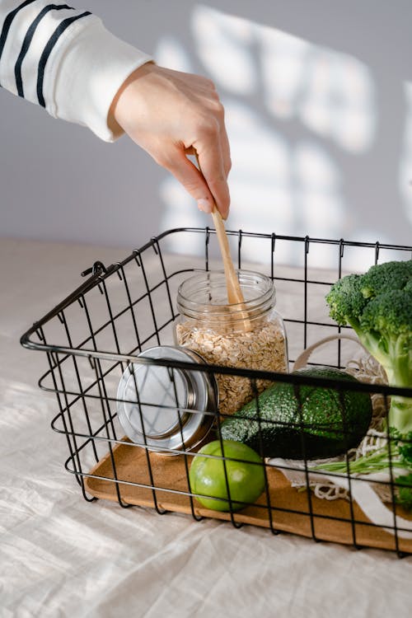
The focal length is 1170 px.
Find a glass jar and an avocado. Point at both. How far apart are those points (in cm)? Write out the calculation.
Glass jar: pixel (232, 331), depth ~ 91.2 cm
Avocado: pixel (306, 421), depth ~ 85.7 cm
Difference in the image plane ~ 8.3 cm
Depth difference = 91.2 - 85.7 = 5.5 cm
Distance = sqrt(difference in the image plane**2 + depth difference**2) = sqrt(8.3**2 + 5.5**2) = 10.0 cm
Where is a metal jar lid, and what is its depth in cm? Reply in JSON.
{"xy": [166, 401], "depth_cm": 87.1}
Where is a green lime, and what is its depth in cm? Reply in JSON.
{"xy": [235, 475], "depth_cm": 81.7}
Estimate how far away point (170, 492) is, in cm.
85.8
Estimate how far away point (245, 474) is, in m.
0.819
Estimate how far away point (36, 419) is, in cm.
100.5
